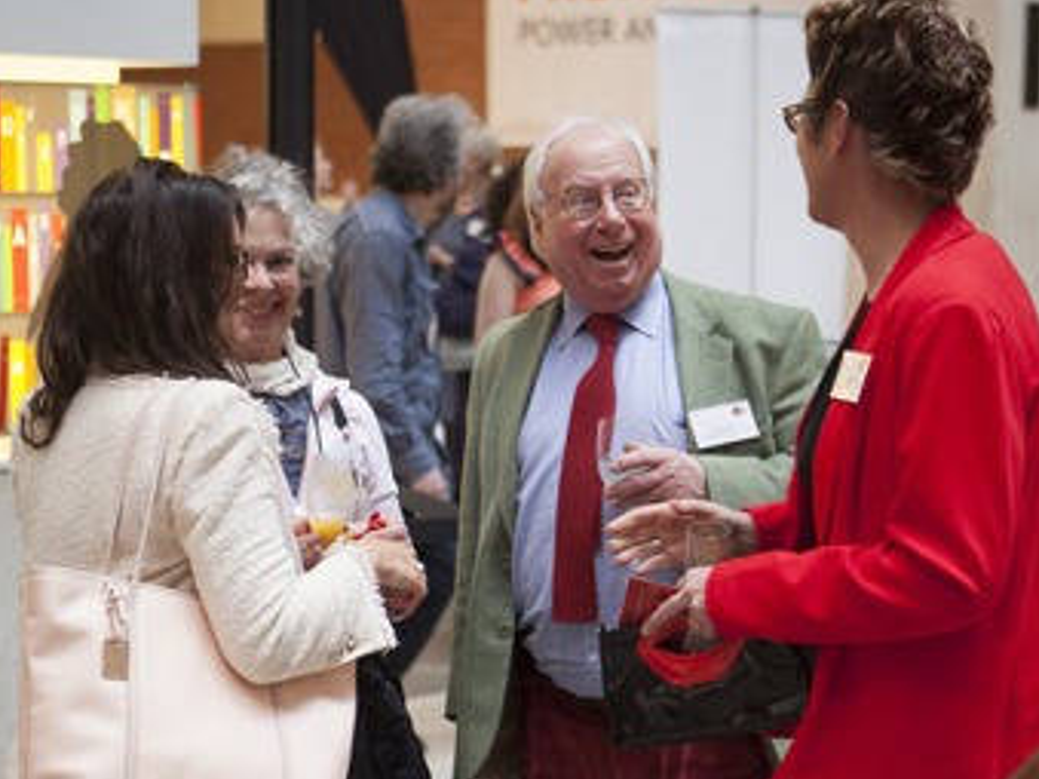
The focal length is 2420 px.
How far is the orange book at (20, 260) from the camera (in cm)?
586.7
